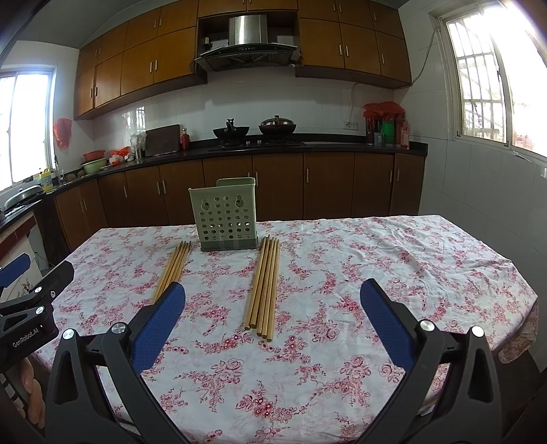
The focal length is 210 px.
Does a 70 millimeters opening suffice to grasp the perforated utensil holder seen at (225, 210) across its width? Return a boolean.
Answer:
false
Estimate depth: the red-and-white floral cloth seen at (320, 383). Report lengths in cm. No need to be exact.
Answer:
Roughly 17 centimeters.
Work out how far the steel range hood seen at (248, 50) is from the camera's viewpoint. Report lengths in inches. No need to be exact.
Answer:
About 48 inches.
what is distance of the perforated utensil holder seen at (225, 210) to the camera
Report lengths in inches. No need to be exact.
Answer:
It's 16 inches away.
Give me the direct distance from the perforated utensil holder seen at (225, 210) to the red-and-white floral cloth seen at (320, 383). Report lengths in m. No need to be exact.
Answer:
Best guess: 0.33 meters.
